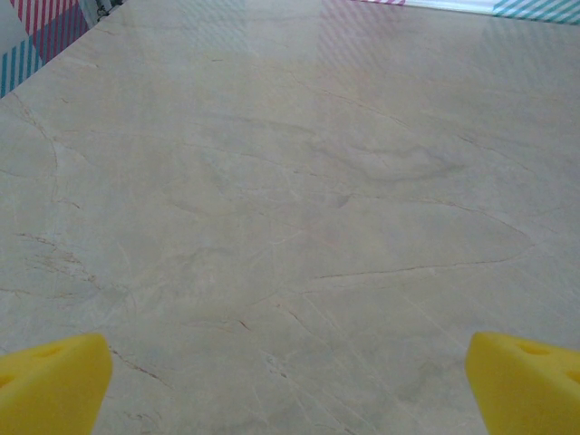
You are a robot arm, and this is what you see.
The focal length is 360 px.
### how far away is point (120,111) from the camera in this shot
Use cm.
It's roughly 25.0 cm from the lens.

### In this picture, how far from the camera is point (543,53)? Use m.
Around 0.316 m.

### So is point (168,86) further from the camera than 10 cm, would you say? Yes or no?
yes

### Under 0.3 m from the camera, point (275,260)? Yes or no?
yes

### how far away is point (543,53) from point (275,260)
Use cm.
approx 32.2 cm

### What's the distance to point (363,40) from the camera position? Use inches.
Somewhere near 12.7 in.

